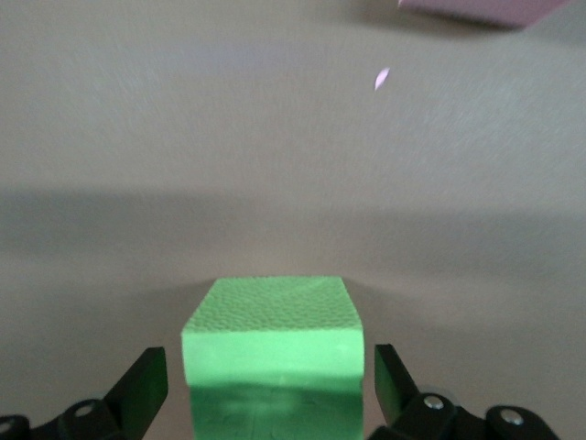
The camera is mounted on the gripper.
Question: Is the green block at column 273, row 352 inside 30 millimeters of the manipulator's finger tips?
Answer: no

